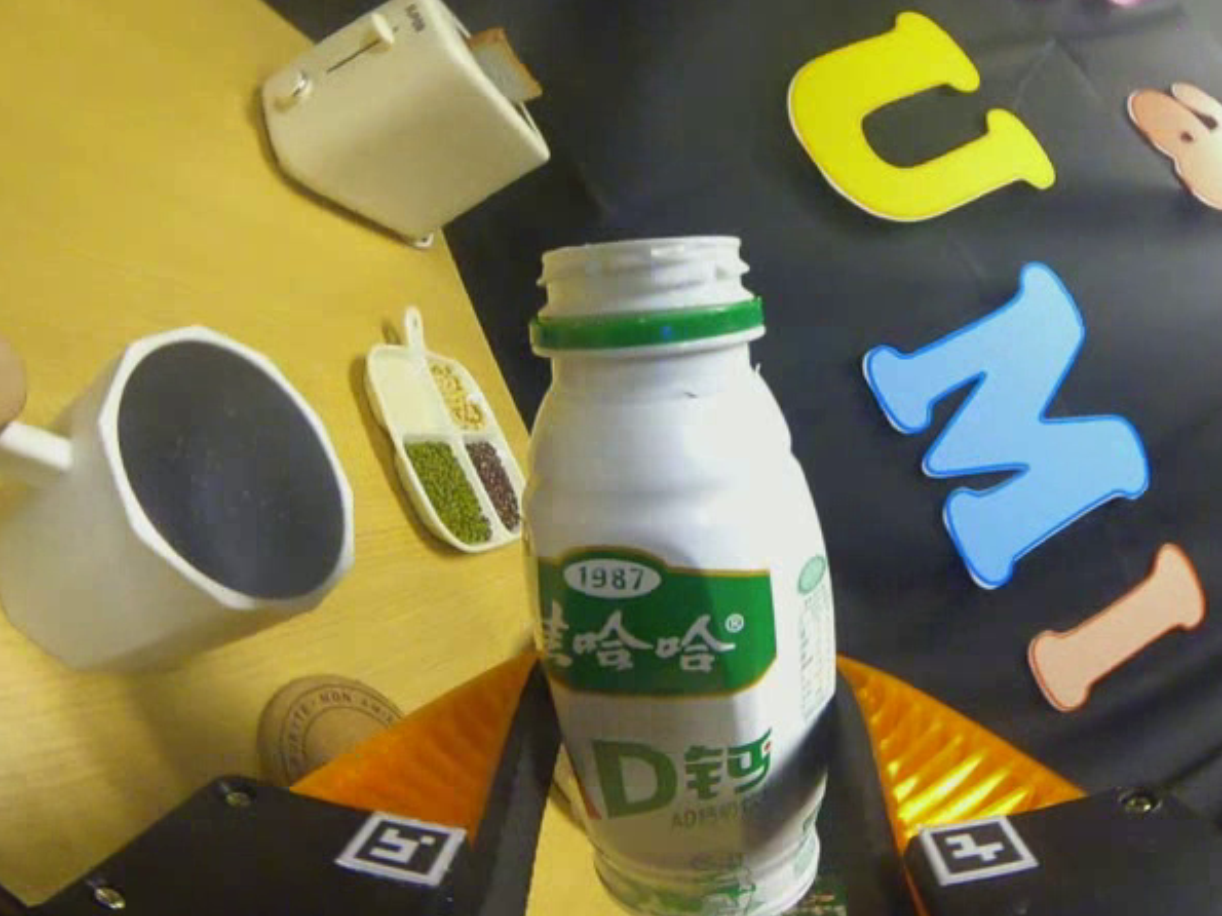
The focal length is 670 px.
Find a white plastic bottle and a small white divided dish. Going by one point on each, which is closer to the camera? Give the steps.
White plastic bottle: pixel (676, 561), depth ≈ 9.4 cm
Small white divided dish: pixel (442, 448), depth ≈ 45.0 cm
Comparison: 9.4 < 45.0
Closer: white plastic bottle
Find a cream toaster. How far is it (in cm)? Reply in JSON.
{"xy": [403, 113], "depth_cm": 42.6}
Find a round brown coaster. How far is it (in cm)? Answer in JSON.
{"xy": [321, 721], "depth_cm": 20.0}
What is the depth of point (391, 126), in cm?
43.1
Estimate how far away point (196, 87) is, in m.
0.375
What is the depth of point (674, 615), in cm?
9.5
